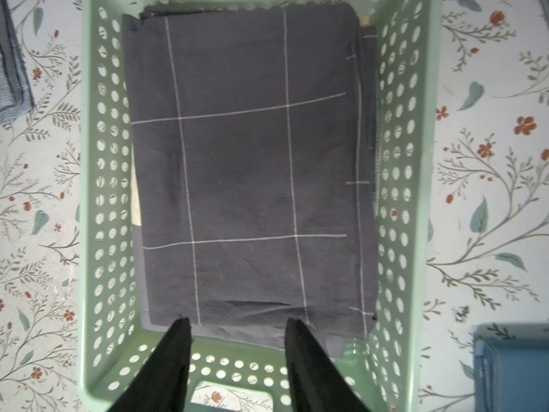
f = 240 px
Prompt: how far from the dark checked cloth at (x=242, y=174) are the gripper tips right now
Use centimeters.
Response: I'd put it at 12.1 cm.

Prompt: how far from the mint-green basket at (x=88, y=209) are the gripper tips right now
Use centimeters.
Response: I'd put it at 16.2 cm.

